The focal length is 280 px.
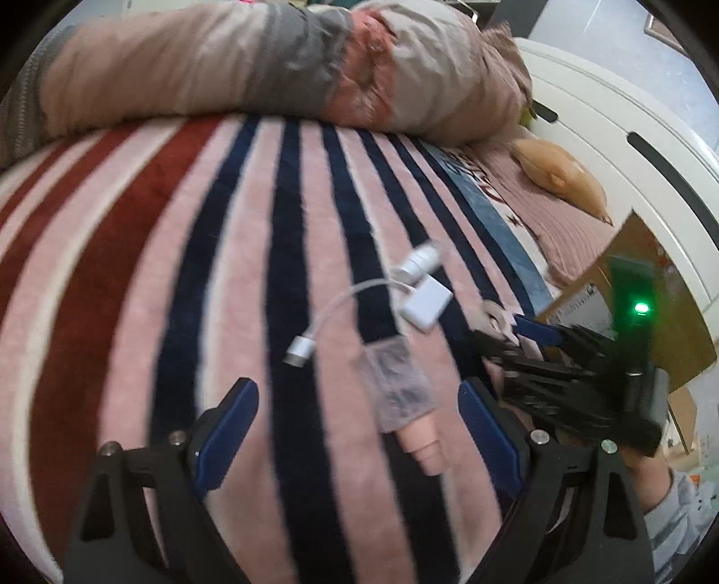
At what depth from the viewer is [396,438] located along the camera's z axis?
163 mm

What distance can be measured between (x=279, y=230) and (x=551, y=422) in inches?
10.22

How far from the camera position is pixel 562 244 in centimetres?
35.2

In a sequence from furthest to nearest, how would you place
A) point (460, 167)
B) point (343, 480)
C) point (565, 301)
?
1. point (460, 167)
2. point (565, 301)
3. point (343, 480)

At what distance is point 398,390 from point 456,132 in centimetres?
59.8

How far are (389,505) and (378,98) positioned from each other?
566 mm

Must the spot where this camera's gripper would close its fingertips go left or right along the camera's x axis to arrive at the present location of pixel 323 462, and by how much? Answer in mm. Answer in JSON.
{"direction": "left", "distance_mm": 20}

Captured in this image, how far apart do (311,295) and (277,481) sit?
13.2cm

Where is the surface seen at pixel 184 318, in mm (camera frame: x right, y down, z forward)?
(-118, 9, 160)

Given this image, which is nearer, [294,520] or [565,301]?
[294,520]

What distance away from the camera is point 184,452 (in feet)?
0.204

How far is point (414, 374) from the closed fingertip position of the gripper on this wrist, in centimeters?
6.2

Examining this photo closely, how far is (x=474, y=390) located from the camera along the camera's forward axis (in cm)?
10.1

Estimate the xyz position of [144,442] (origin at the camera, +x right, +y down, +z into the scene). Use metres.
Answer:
(-0.123, 0.079, 0.107)

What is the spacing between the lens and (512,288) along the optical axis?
0.304 metres

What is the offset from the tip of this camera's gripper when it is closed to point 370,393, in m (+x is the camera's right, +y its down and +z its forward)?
(0.008, 0.024, 0.044)

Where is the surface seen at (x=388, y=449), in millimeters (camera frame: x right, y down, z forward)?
(19, 91, 157)

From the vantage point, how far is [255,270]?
202 mm

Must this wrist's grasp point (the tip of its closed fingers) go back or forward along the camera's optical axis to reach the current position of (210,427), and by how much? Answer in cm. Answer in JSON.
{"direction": "back", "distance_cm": 5.6}

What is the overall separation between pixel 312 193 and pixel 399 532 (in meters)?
0.318

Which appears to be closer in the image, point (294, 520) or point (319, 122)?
point (294, 520)

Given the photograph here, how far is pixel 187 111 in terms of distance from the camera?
0.311 meters

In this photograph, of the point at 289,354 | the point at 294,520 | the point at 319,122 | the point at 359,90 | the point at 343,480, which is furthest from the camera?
the point at 319,122

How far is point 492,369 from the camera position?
219 millimetres

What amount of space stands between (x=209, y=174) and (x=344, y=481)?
324 millimetres

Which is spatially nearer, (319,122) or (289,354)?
(289,354)

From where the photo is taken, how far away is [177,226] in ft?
0.660
